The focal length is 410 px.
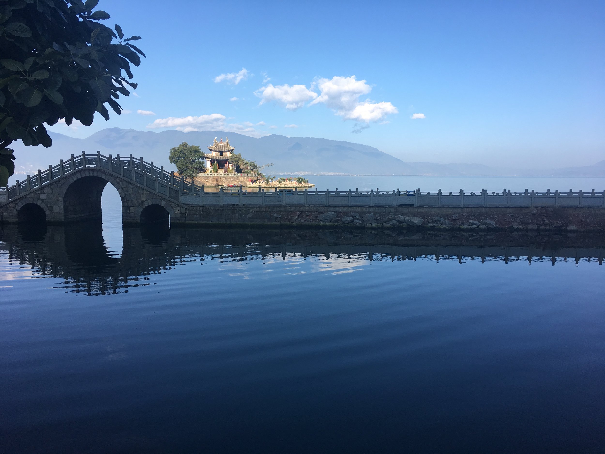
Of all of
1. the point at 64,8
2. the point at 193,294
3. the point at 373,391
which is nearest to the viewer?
the point at 64,8

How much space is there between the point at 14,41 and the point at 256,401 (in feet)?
22.4

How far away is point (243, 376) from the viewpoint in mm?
8617

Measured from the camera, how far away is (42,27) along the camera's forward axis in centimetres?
604

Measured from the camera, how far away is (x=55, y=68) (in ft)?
19.0

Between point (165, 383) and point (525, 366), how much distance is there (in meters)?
7.89

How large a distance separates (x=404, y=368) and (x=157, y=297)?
913cm

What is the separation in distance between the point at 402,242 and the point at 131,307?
1934cm

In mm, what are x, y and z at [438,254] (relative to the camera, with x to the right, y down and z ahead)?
(7887, 1573, 24062)

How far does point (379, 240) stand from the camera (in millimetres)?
28969

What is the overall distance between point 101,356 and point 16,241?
75.4ft

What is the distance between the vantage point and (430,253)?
950 inches

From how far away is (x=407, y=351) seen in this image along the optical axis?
10.0m

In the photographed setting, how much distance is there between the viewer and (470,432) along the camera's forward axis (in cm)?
690

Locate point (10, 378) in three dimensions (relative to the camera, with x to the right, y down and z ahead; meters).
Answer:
(-5.95, 3.09, 8.44)

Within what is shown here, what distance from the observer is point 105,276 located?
59.0ft

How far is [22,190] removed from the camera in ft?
116

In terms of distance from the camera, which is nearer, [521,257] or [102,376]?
[102,376]

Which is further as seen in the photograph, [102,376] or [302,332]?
[302,332]

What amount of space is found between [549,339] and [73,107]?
1218 centimetres

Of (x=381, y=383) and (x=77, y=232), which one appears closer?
(x=381, y=383)

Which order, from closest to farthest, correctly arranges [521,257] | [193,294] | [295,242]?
[193,294]
[521,257]
[295,242]

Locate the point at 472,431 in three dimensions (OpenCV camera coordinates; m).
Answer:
(2.84, 3.42, 6.94)
